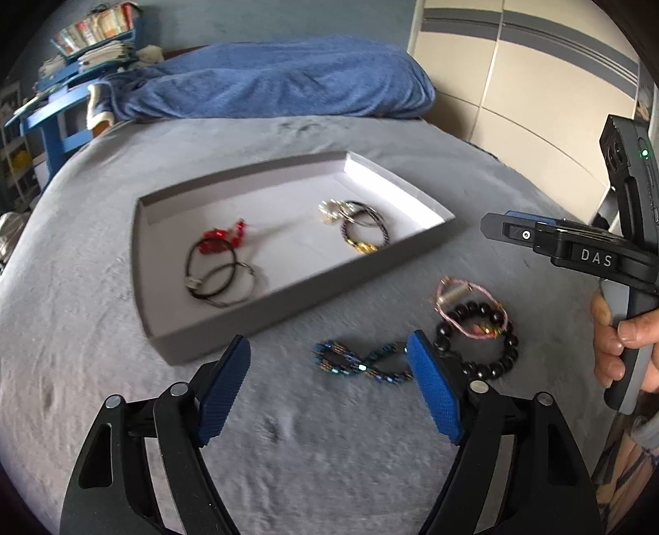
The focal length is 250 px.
What's the distance from my viewpoint to the grey tray @ (288, 296)? approximately 15.6 centimetres
hey which is further back, the point at (234, 447) or the point at (192, 374) the point at (192, 374)
I'm trying to figure out if the point at (518, 424) or the point at (333, 245) is closer to the camera. Which? the point at (518, 424)
